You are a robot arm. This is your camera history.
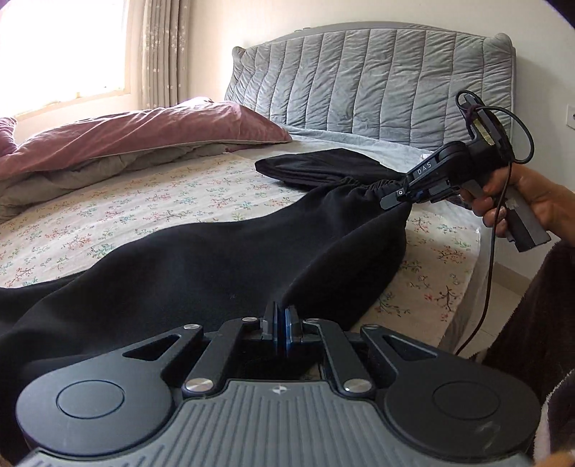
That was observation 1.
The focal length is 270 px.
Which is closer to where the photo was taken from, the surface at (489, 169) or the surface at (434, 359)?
the surface at (434, 359)
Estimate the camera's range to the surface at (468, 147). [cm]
25.2 cm
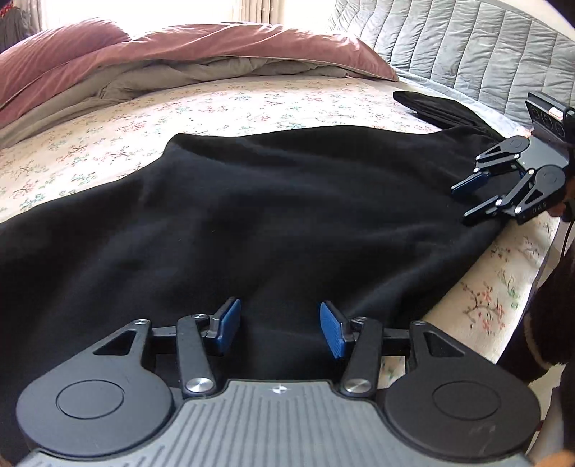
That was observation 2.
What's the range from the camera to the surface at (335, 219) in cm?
20.9 cm
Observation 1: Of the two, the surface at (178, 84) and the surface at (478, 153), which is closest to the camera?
the surface at (478, 153)
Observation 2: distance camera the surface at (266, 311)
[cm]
14.7 cm
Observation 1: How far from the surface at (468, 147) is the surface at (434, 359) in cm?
30.5 cm
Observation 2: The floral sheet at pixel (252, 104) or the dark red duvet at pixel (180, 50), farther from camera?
the dark red duvet
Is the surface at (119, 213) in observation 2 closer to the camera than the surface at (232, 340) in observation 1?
no
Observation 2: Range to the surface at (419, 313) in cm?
15.4 cm
